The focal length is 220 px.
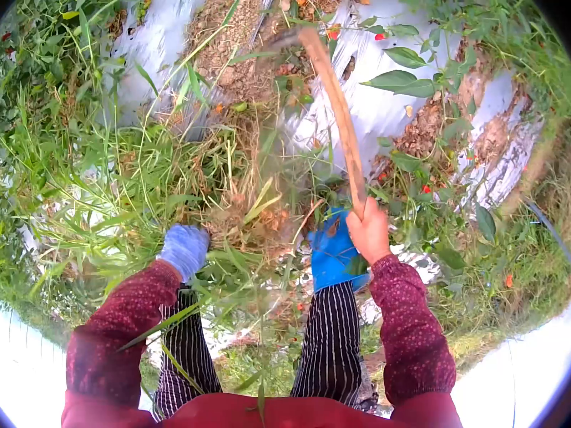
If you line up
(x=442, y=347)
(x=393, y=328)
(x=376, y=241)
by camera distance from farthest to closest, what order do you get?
(x=376, y=241)
(x=393, y=328)
(x=442, y=347)

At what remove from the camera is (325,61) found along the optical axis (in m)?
0.287

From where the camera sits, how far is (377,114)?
40.7cm

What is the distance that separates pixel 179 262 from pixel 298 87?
0.454 m

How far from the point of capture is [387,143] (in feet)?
1.452

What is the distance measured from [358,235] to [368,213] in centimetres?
4.4

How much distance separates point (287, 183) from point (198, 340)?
0.419 metres

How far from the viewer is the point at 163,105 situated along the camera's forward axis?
1.271 feet

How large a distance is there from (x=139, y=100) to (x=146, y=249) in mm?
335

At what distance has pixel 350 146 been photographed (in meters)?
0.345

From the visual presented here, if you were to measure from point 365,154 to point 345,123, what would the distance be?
7.34 inches

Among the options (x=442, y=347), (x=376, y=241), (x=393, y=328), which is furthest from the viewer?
(x=376, y=241)

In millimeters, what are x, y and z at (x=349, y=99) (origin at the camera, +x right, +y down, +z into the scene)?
(144, -252, 423)

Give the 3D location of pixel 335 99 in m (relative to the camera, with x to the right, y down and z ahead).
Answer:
(0.082, -0.184, 0.314)

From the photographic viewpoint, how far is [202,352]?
1.288 feet

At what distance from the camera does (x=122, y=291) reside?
25.6cm

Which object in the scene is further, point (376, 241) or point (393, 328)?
point (376, 241)

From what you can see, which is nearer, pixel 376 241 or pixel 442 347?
pixel 442 347

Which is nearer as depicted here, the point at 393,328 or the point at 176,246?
the point at 393,328

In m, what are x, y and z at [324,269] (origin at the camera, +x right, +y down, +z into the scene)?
(0.090, 0.126, 0.486)

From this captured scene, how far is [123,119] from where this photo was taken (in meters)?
0.379

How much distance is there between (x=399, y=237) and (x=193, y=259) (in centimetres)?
41.5

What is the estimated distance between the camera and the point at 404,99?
1.273ft
